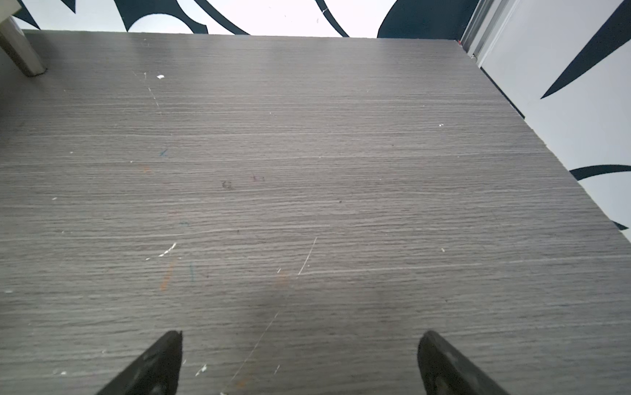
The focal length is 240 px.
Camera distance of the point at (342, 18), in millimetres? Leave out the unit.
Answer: 384
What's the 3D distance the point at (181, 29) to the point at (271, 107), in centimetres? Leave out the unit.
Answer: 24.4
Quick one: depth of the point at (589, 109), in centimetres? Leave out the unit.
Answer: 28.5
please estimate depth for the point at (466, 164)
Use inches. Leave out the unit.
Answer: 9.3
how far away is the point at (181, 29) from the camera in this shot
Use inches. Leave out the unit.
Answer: 14.7
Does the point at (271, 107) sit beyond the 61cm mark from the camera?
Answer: no
